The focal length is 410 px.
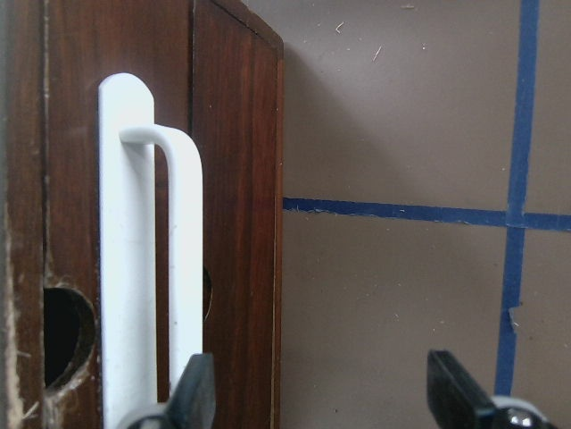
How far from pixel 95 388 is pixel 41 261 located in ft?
0.187

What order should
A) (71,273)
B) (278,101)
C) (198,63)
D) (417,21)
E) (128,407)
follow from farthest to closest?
(278,101) → (417,21) → (198,63) → (128,407) → (71,273)

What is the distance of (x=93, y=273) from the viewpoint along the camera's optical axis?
15.9cm

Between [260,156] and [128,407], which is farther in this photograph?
[260,156]

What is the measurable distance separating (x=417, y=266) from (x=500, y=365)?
0.077 metres

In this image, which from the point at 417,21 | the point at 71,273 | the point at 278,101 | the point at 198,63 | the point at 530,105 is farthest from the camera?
the point at 278,101

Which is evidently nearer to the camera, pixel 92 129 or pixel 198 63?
pixel 92 129

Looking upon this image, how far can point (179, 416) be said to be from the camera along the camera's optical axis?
111 mm

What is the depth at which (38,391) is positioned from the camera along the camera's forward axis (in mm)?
139

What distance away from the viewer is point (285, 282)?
0.318 m

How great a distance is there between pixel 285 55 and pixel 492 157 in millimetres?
164

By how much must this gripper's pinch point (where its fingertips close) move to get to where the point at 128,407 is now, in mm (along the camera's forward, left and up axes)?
(11, 78, -21)

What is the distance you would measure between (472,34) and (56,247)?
259 millimetres

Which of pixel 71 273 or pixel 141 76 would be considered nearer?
pixel 71 273

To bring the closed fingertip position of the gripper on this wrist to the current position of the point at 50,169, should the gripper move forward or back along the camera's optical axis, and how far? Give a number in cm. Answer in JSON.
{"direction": "back", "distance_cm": 1.9}

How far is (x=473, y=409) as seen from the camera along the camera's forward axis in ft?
0.370

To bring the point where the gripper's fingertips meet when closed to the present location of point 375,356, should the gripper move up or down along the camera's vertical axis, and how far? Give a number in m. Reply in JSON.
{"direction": "down", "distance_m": 0.041}

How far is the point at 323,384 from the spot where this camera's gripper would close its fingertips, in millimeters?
163

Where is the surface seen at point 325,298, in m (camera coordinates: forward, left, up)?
(0.305, -0.028, -0.060)

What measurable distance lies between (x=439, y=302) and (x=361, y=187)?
0.303ft

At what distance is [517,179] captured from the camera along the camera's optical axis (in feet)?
0.821

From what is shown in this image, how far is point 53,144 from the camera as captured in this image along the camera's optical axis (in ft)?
0.465

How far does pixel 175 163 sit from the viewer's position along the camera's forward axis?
6.08 inches

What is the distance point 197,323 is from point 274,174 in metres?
0.157

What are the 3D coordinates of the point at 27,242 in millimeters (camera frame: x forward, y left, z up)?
(134, 84, -9)

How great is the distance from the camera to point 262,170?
28.3cm

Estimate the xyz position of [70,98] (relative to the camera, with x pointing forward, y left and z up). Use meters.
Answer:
(0.148, 0.077, 0.042)
